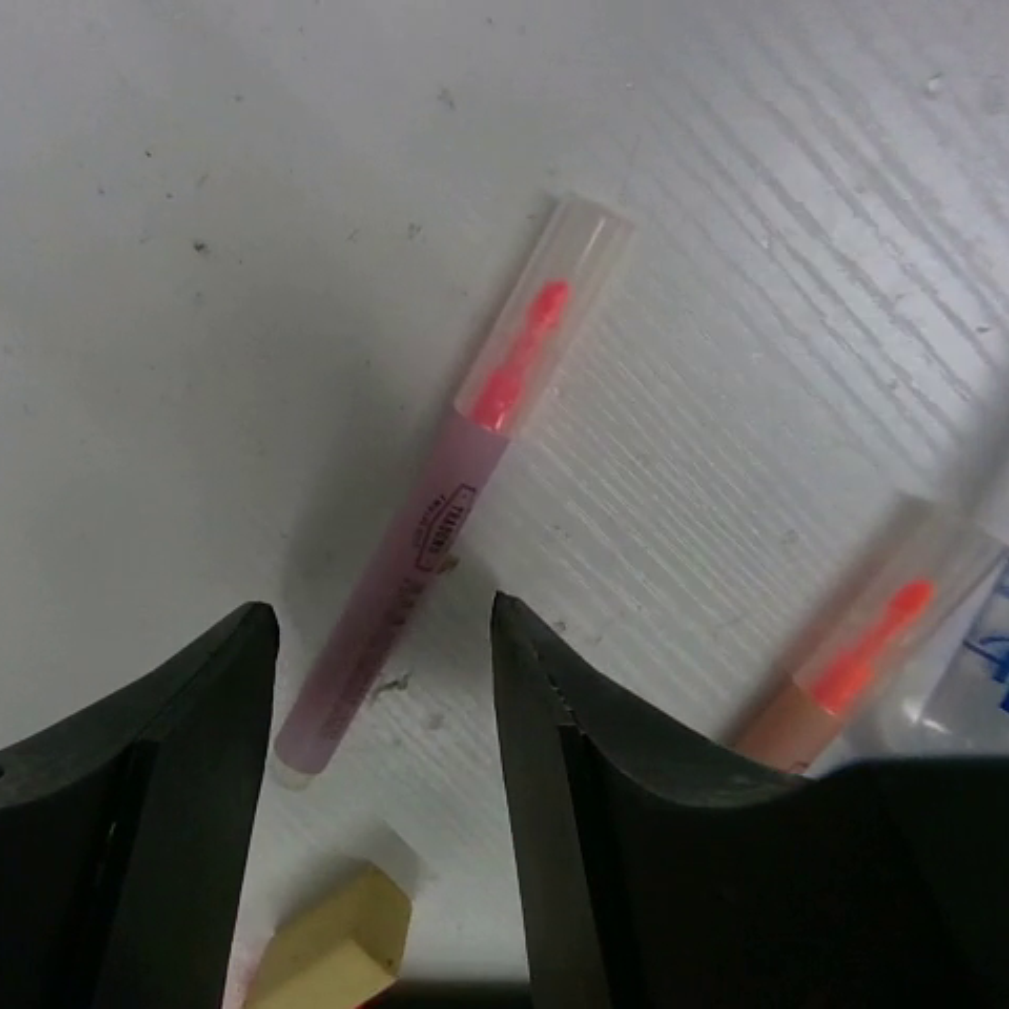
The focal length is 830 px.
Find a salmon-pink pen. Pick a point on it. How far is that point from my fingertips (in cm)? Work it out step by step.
Where the fingertips would meet: at (382, 617), depth ≈ 14.9 cm
Salmon-pink pen: at (583, 240), depth ≈ 13.5 cm
Forward = object depth - fingertip depth = 13.5 - 14.9 = -1.4 cm
Right of the fingertips ≈ 3.3 cm
Down from the fingertips ≈ -6.3 cm
Straight-line distance = sqrt(forward^2 + right^2 + down^2) = sqrt((-1.4)^2 + 3.3^2 + (-6.3)^2) = 7.2 cm
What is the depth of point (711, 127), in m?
0.128
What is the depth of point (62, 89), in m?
0.142
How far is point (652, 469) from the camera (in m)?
0.143
